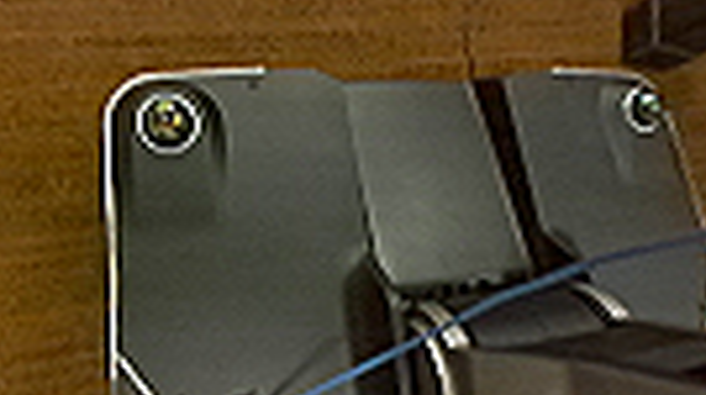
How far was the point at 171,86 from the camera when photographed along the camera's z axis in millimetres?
423

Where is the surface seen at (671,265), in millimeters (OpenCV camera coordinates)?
(358, 78, 552)

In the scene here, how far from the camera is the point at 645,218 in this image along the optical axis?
55.5 cm

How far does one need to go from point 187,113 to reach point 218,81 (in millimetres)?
48

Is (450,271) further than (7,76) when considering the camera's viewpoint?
No

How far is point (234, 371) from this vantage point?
38.3 centimetres

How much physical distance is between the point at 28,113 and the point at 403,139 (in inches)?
18.50

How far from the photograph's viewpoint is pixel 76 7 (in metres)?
0.679

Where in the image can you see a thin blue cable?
(524, 292)

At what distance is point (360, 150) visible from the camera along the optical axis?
1.645 ft

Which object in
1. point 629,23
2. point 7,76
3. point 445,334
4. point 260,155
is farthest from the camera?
point 629,23

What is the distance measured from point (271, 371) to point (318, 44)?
0.544m

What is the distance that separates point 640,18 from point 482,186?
24.99 inches

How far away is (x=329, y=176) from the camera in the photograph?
45.1cm

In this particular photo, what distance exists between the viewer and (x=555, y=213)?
1.694ft

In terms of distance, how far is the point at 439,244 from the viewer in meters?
0.495

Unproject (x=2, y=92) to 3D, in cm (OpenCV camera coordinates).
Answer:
(-44.8, -13.5, 59.6)

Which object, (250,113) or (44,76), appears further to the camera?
(44,76)
